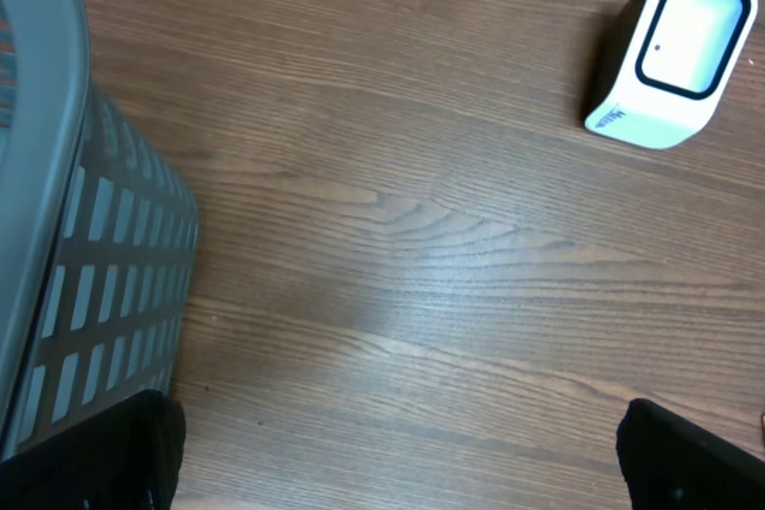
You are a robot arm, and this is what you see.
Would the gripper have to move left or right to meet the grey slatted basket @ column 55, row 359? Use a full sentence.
Aligning the TCP with the grey slatted basket @ column 55, row 359 requires a shift to the left.
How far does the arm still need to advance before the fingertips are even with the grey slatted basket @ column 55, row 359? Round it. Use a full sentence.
The along-axis distance from the fingertips to the grey slatted basket @ column 55, row 359 works out to 6 centimeters.
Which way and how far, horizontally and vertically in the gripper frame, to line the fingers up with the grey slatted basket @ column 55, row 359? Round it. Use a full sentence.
The alignment correction needed for the grey slatted basket @ column 55, row 359 in the gripper's frame is 13 centimeters left and 4 centimeters down.
